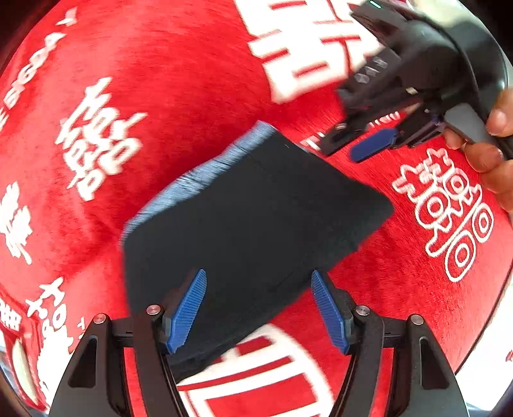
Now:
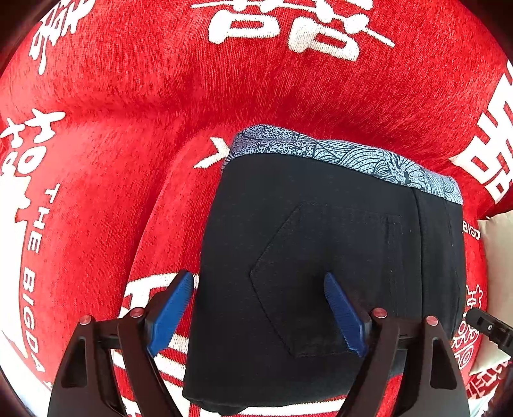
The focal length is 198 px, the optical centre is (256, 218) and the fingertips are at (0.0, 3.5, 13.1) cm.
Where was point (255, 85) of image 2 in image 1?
[124, 200]
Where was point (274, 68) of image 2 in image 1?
[121, 187]
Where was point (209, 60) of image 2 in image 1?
[96, 208]
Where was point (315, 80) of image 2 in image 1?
[141, 172]
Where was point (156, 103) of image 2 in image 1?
[99, 242]
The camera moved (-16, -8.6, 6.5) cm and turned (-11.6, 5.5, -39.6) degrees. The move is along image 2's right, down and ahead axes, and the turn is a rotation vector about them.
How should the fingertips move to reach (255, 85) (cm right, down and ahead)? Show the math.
In image 1: (124, 200)
Lens distortion: too large to triangulate
Depth ≈ 17.4 cm
Right of the camera ≈ -0.1 cm
Down from the camera ≈ -14.0 cm
From the fingertips = (right, down, depth) - fingertips = (-0.1, -14.0, 17.4) - (0.0, 3.5, 13.1) = (-0.1, -17.5, 4.3) cm
Between the fingers? no
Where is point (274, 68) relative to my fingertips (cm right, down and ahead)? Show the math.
In image 1: (121, 187)
Lens distortion: too large to triangulate
Depth ≈ 15.1 cm
Right of the camera ≈ 1.8 cm
Down from the camera ≈ -14.6 cm
From the fingertips = (right, down, depth) - fingertips = (1.8, -14.6, 15.1) - (0.0, 3.5, 13.1) = (1.8, -18.1, 2.0) cm
Between the fingers? no
